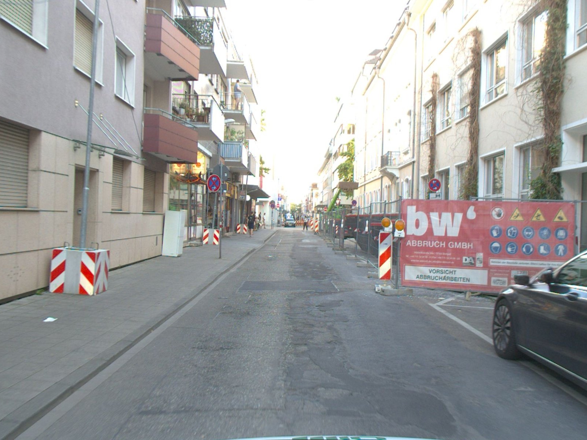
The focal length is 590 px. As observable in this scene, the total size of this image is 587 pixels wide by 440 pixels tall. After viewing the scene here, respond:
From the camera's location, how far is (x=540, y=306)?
596 centimetres

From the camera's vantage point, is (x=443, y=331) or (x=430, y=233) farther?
(x=430, y=233)

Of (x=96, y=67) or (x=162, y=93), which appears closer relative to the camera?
(x=96, y=67)

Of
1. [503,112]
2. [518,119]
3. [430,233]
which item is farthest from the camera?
[503,112]

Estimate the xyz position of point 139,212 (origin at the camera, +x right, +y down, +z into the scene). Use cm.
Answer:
(-441, -21, 1706)

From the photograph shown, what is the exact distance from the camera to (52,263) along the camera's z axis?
10.7 meters

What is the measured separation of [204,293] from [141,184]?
5.73m

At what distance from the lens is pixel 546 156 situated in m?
15.8

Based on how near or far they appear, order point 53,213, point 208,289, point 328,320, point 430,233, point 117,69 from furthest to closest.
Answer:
point 117,69, point 208,289, point 430,233, point 53,213, point 328,320

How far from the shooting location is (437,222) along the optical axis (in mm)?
12305

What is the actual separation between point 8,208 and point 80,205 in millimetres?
4304

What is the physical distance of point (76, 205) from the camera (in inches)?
532

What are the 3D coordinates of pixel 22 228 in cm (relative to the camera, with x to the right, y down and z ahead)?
(-445, 13, 984)

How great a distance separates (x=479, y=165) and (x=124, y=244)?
14.1m

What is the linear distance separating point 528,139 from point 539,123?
96cm

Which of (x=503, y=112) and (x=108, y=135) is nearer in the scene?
(x=108, y=135)

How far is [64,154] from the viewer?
11511 mm

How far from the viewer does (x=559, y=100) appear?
51.8 ft

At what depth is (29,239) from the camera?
1013 cm

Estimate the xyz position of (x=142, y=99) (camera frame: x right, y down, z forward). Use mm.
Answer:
(-4294, -3263, 16907)

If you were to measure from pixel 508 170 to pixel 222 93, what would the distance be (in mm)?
19970

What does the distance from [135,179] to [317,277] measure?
5652 millimetres

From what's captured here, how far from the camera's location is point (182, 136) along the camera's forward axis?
1888 centimetres
